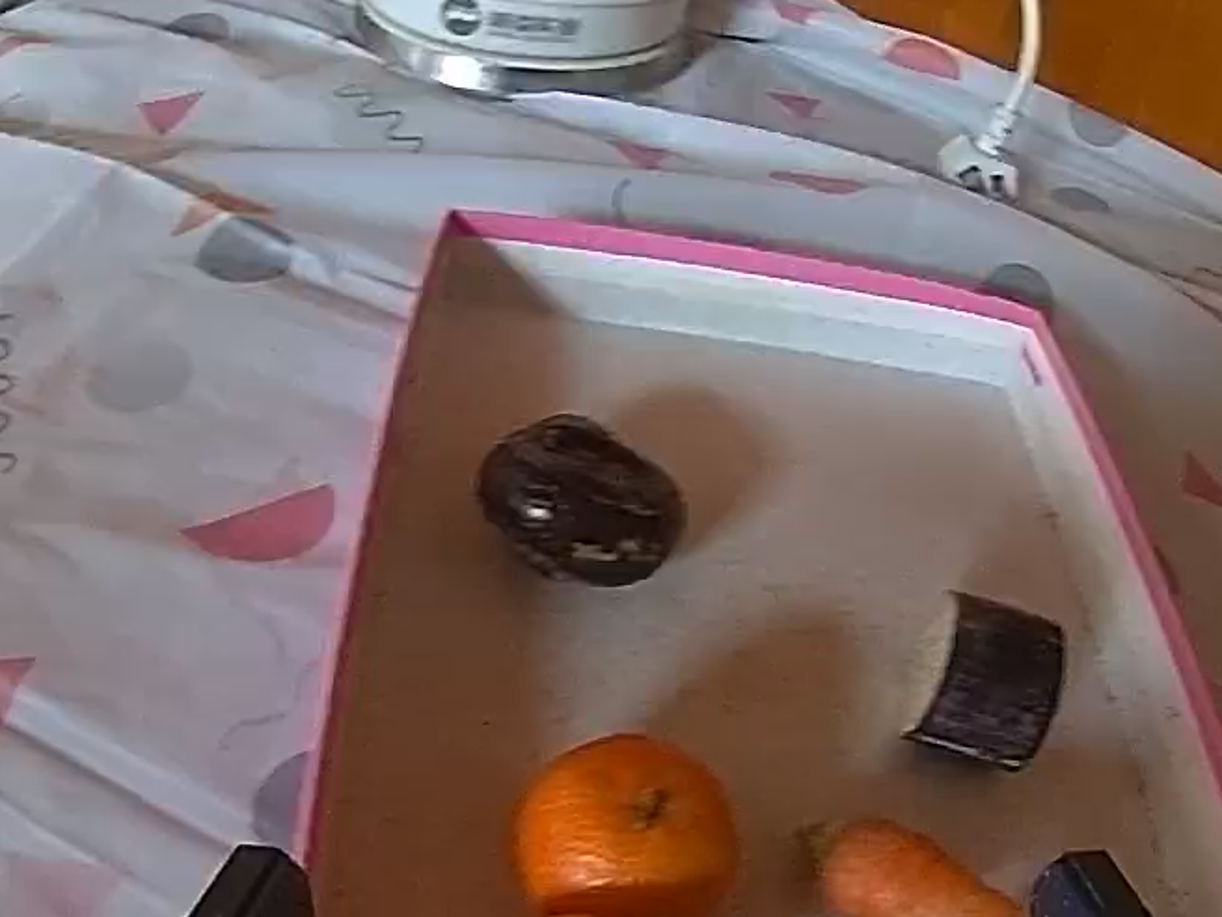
[request] Looking at the dark brown round fruit near x=567, y=492, how wide is it (metres)? Roughly is fine.
[reply] 0.04 m
